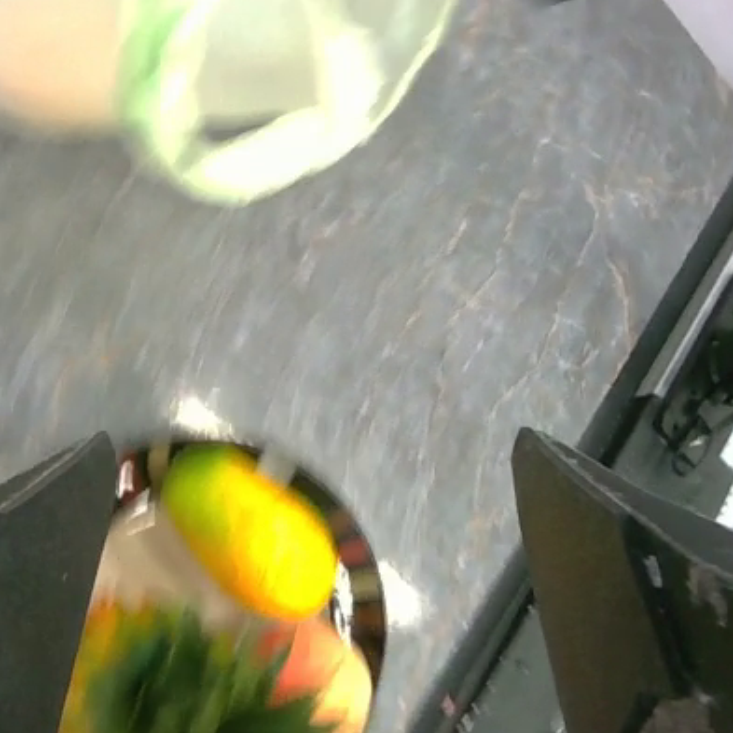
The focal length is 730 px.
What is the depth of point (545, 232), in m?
0.59
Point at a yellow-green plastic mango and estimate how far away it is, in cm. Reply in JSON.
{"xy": [254, 532], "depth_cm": 37.4}
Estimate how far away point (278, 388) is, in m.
0.47
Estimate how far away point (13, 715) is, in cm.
10.1
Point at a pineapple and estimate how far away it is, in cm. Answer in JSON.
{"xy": [170, 719], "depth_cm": 27.6}
